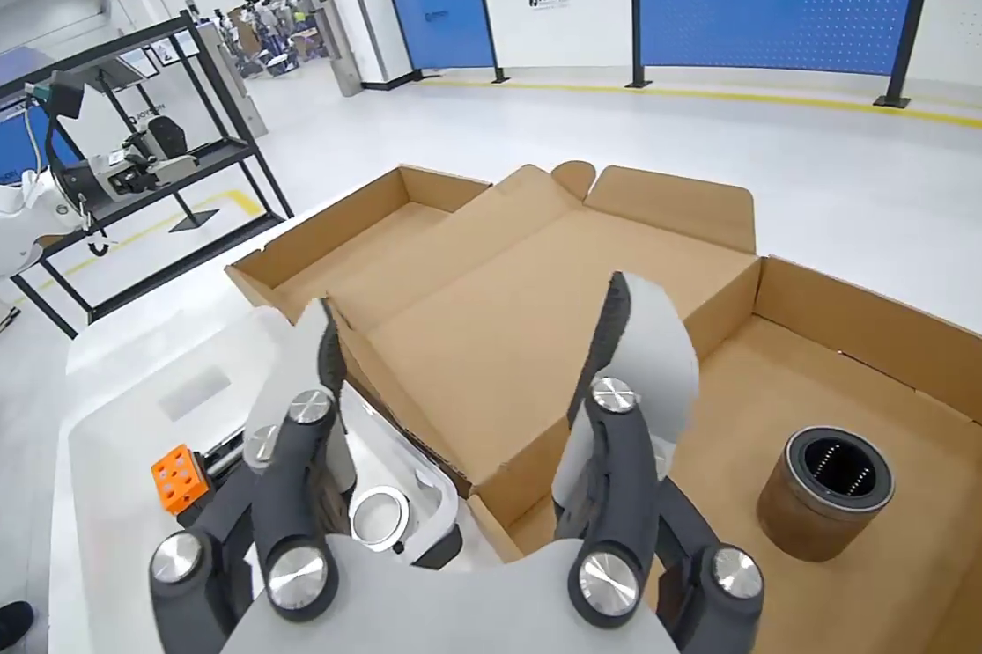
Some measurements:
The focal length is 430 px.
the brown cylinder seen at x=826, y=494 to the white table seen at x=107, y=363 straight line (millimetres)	793
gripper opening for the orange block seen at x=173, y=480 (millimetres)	36
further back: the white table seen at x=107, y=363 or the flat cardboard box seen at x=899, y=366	white table
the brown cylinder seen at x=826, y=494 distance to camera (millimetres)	204
